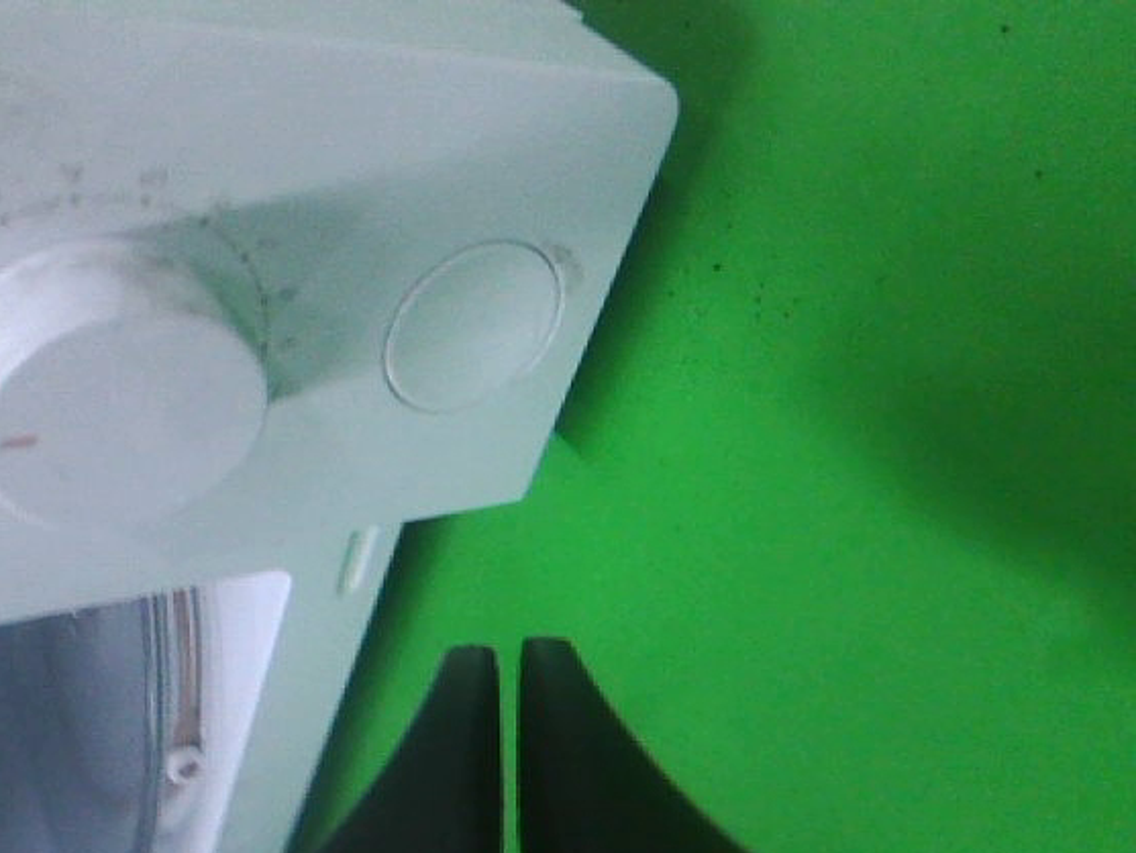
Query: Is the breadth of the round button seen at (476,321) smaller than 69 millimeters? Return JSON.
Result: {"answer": true}
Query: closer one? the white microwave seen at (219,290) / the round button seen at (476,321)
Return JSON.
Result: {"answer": "white microwave"}
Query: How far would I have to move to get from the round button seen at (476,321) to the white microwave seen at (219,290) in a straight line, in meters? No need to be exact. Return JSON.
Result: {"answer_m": 0.04}
